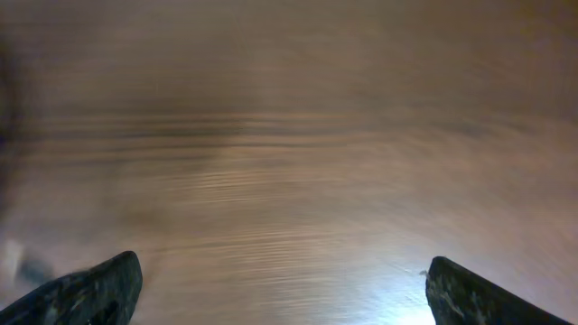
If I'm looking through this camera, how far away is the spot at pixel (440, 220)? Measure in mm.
239 mm

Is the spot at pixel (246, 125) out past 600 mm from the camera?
No

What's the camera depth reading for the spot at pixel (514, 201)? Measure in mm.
246 mm

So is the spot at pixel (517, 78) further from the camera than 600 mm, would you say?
No

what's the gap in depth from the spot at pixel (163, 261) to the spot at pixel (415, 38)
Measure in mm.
43 mm

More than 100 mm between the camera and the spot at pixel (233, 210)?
Yes

